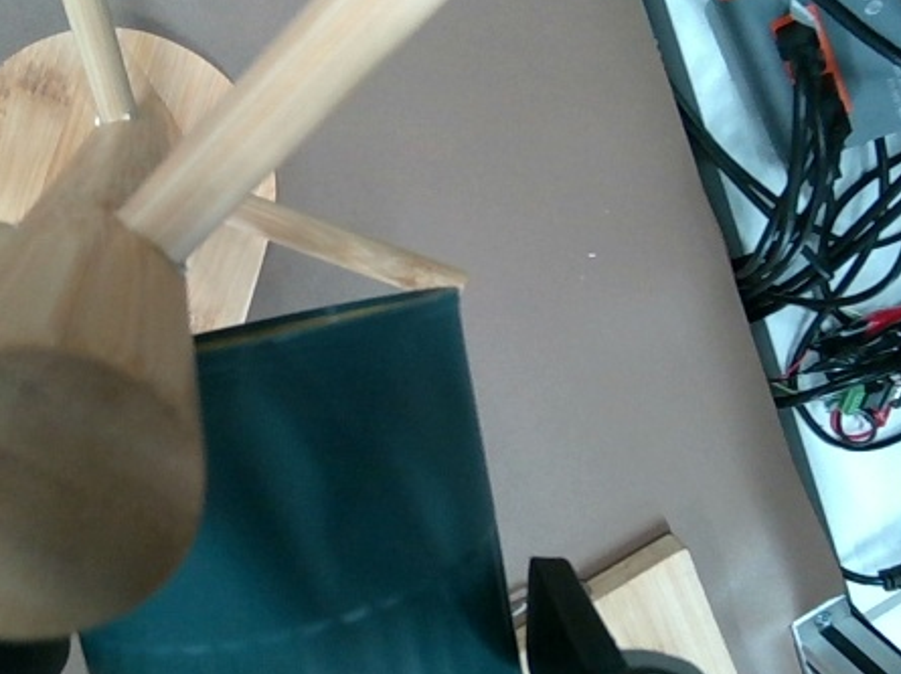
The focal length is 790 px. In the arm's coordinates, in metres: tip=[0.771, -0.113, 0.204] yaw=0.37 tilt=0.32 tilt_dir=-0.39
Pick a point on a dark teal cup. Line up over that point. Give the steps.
Dark teal cup: at (329, 640)
Where the gripper would land: (217, 317)
Error right in the picture ≈ -0.004 m
Error up in the picture ≈ 0.032 m (as if seen from straight overhead; perspective puts the point's pixel below the landing spot)
Picture right, in the arm's axes = (cos(yaw), sin(yaw)) = (cos(0.37), sin(0.37)) = (0.932, 0.362)
Picture up, in the arm's axes = (-sin(yaw), cos(yaw)) = (-0.362, 0.932)
Move = error right * picture right + error up * picture up = -0.004 * (0.932, 0.362) + 0.032 * (-0.362, 0.932) = (-0.015, 0.028) m
Target = tip + move = (0.771, -0.113) + (-0.015, 0.028) = (0.756, -0.085) m
Length of the move = sqrt((-0.015)^2 + 0.028^2) = 0.032 m
Lined up already (within 0.02 m)? 0.032 >= 0.02, so no
